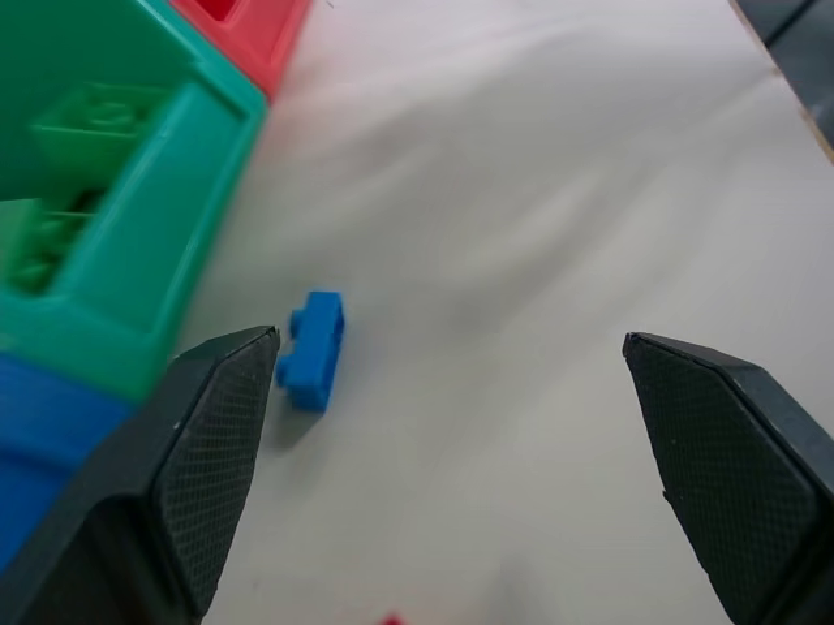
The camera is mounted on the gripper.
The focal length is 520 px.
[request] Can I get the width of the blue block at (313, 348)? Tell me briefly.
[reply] Roughly 1.5 cm.
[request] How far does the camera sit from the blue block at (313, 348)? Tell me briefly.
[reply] Looks like 14.6 cm.
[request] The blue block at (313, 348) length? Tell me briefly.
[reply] About 3.7 cm.
